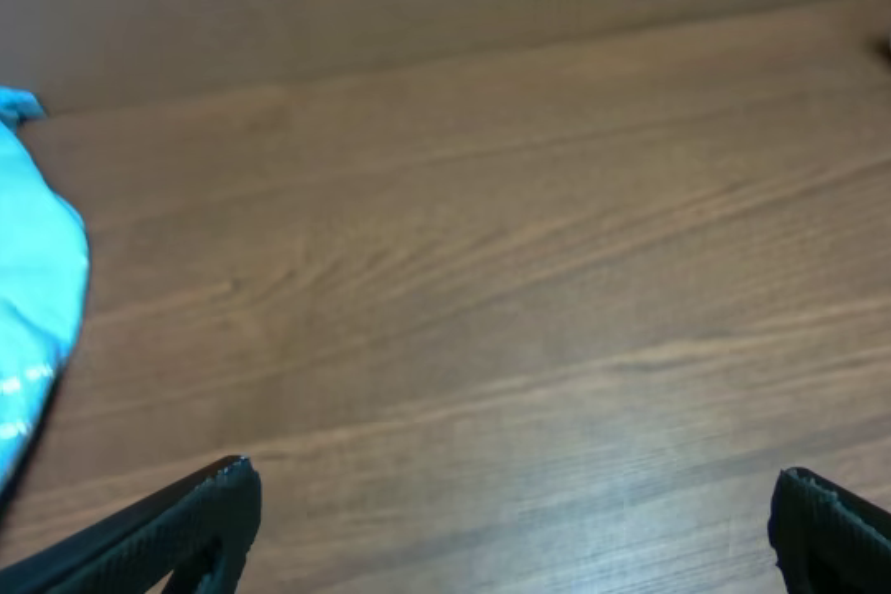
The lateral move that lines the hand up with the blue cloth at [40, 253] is 32.1 centimeters left.
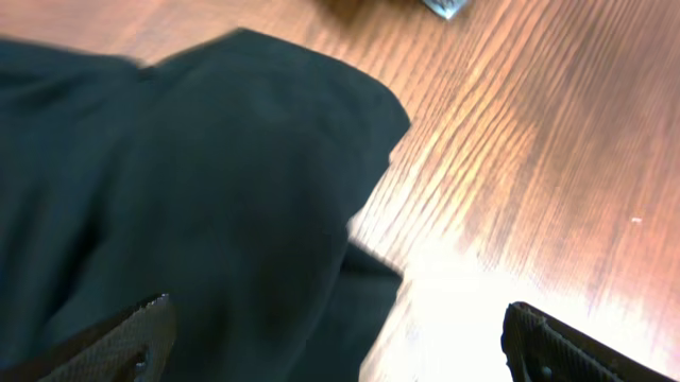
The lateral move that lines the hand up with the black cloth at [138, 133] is 12.8 centimeters left.
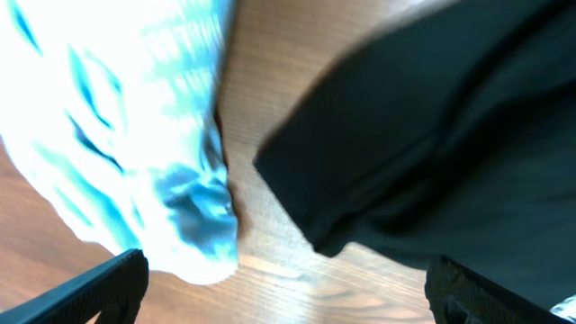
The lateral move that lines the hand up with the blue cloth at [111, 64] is 9.4 centimeters left.
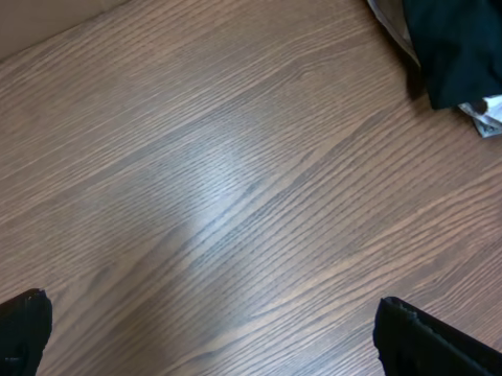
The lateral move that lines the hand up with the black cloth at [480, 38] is 25.8 centimeters right.
